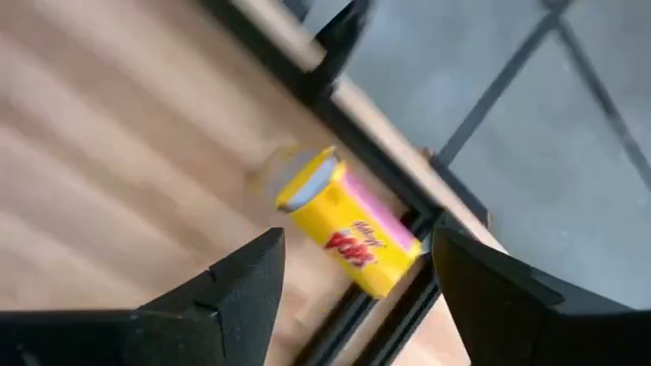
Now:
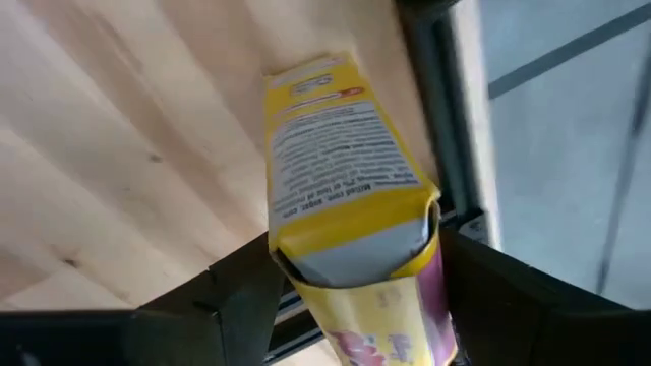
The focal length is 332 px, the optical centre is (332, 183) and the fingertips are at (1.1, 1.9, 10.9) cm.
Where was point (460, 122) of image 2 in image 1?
[388, 155]
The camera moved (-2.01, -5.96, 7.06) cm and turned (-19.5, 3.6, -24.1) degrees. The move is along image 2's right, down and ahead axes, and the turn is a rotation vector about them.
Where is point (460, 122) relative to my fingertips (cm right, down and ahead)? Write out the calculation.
Same point in image 1: (388, 155)
Lens distortion: small
Corrected for the turn = (388, 155) rotated by (19.5, -3.6, 24.1) degrees = (402, 61)
Parallax in y = 61 - 122 = -61 px
Pixels from centre = 61 - 183 = -122 px
Depth = (focal length × move down - pixels from centre × move ahead) / parallax = (332 × (-5.96) - (-122) × 7.06) / (-61) = (-1978.72 - (-861.32)) / (-61) = -1117.4 / (-61) = 18.3 cm
Right of the camera = (x - centre x) × depth / focal length = (460 - 332) × 18.3 / 332 = 7.1 cm
Down from the camera = (y - centre y) × depth / focal length = (122 - 183) × 18.3 / 332 = -3.4 cm
From the fingertips = (right, down, depth) - fingertips = (7.1, -3.4, 18.3) - (1.1, 1.9, 10.9) = (6.0, -5.3, 7.4) cm
If I closed now, would that point be between the fingertips? no
